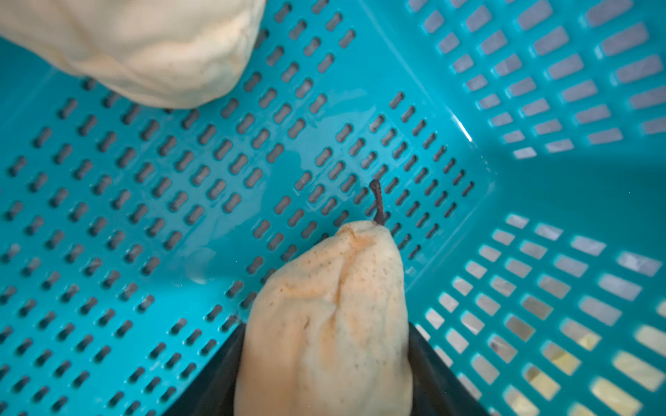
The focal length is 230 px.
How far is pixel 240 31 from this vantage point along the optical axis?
68 mm

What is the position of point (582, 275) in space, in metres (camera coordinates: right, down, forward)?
(0.099, 0.026, 0.090)

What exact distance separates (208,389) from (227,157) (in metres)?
0.081

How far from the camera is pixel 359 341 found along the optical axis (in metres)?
0.070

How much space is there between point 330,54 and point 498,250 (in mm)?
121

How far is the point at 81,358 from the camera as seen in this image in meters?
0.108

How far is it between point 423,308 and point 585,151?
9.6cm

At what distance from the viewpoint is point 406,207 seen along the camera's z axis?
0.411 feet

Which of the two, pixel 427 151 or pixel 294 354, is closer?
pixel 294 354

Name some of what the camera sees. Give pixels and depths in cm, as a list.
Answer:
- teal basket (540,107): 9.7 cm
- cream pear (324,299): 7.6 cm

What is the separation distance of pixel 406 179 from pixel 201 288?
115 mm

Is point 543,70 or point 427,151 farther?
point 427,151

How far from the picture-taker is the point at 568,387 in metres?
0.079

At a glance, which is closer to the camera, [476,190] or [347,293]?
[347,293]

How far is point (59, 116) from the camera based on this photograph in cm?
9.4

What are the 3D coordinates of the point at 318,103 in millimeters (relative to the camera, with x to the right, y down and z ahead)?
(-4, -45, 111)

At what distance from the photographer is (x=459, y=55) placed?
0.102m

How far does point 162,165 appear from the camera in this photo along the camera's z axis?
0.336ft
